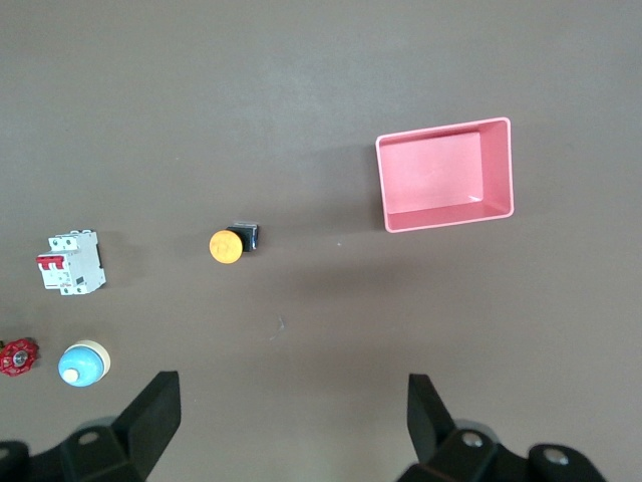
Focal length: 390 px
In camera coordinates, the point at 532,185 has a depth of 0.492 m.
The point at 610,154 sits 0.480 m from the camera.
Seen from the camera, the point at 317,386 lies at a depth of 0.569 m.
